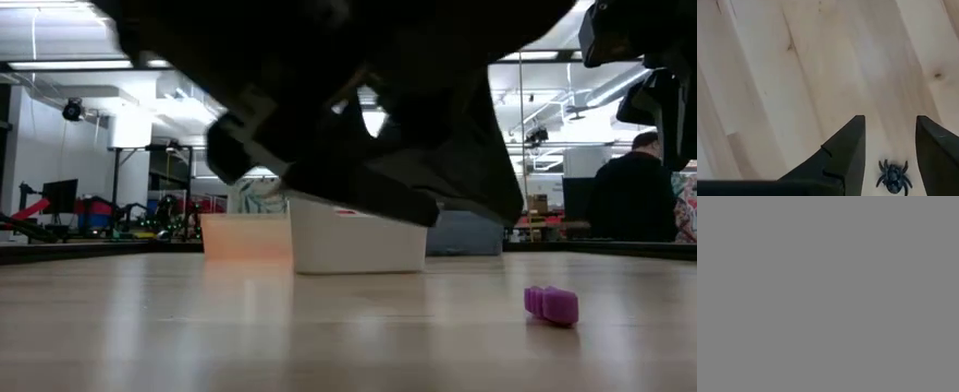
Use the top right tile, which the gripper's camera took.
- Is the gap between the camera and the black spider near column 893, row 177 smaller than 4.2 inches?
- Nope.
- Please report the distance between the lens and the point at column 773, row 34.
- 8.4 inches.
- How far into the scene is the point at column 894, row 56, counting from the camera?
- 7.2 inches.
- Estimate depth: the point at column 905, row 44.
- 7.1 inches.
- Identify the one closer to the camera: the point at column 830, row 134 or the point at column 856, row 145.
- The point at column 856, row 145.
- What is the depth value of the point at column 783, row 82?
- 8.4 inches.
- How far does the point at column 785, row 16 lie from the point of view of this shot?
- 8.2 inches.
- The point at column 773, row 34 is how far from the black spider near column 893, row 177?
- 5.9 inches.
